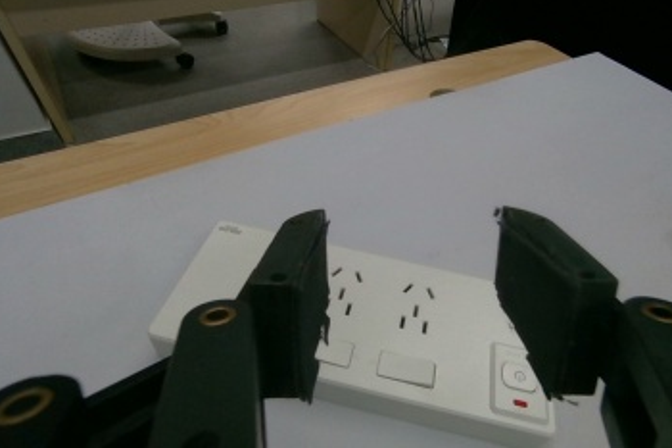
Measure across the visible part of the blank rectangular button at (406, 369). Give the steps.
Actual size ~ 2.9 cm
Endpoints: (378, 363), (434, 375)
Size in pixels = sqrt((434 - 378)**2 + (375 - 363)**2) = 57 px
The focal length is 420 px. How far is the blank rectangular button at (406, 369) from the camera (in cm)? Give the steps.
Distance = focal length * actual size / size in pixels = 420 * 2.9 / 57 = 21.4 cm
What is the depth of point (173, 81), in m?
1.544
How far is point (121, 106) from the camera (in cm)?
141.4
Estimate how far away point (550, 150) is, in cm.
40.2
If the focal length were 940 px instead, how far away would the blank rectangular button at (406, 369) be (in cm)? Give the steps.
Distance = focal length * actual size / size in pixels = 940 * 2.9 / 57 = 47.8 cm
